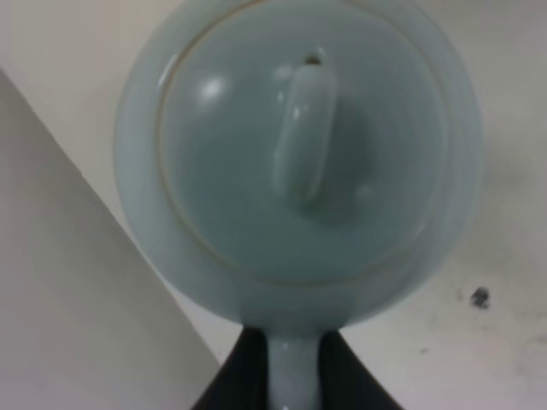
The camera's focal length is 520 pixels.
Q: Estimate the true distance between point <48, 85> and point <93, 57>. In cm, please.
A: 5.5 cm
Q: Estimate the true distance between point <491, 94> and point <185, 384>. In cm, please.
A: 30.0 cm
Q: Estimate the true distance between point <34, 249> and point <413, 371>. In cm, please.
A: 26.4 cm
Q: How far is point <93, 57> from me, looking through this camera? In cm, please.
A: 27.9 cm
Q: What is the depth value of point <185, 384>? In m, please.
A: 0.382 m
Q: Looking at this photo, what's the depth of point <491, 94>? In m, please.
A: 0.176 m
